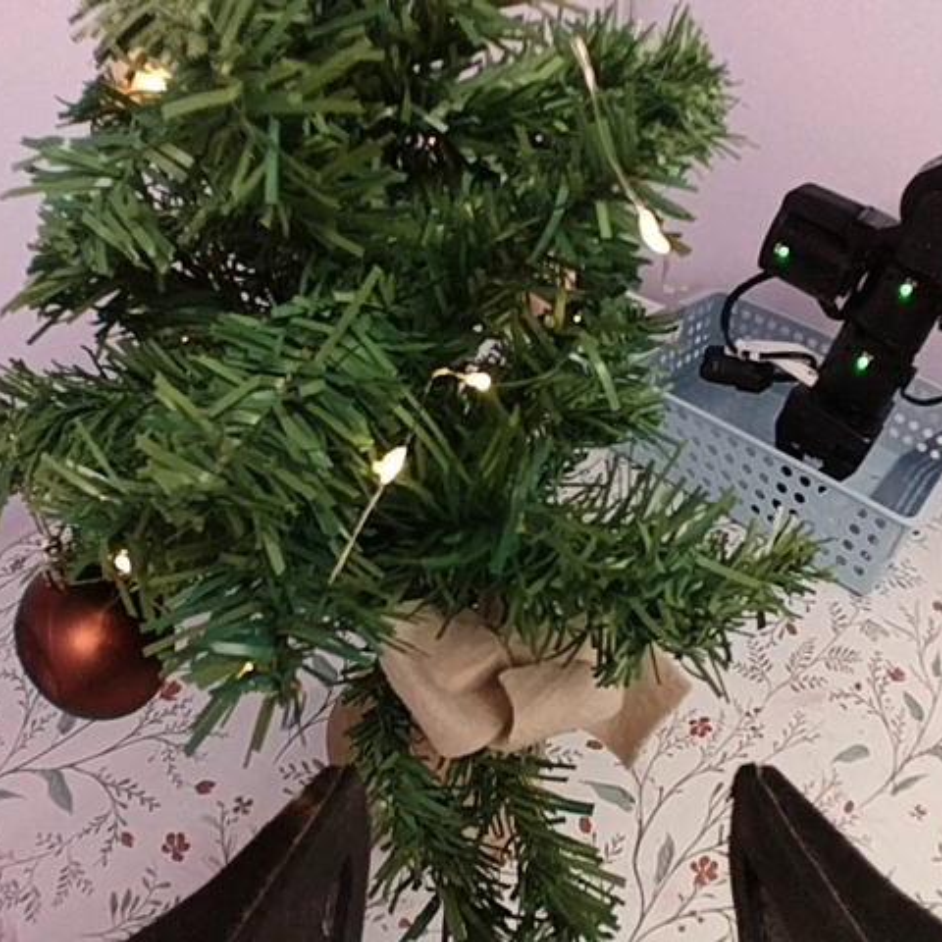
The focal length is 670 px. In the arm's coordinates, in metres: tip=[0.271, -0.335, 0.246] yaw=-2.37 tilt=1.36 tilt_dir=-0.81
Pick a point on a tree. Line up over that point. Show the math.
Tree: at (324, 207)
Spot straight below the gripper: (533, 919)
Gap right in the image ≈ -0.043 m
Gap up in the image ≈ 0.073 m
Image right, in the arm's axes = (cos(yaw), sin(yaw)) = (cos(-2.37), sin(-2.37)) = (-0.717, -0.697)
Image up, in the arm's axes = (-sin(yaw), cos(yaw)) = (0.697, -0.717)
Move = gap right × image right + gap up × image up = -0.043 × (-0.717, -0.697) + 0.073 × (0.697, -0.717) = (0.082, -0.022) m
Target = tip + move = (0.271, -0.335) + (0.082, -0.022) = (0.353, -0.357) m
Length of the move = √(0.082² + (-0.022)²) = 0.085 m
Lined up to begin with (within 0.02 m)? 0.085 ≥ 0.02, so no
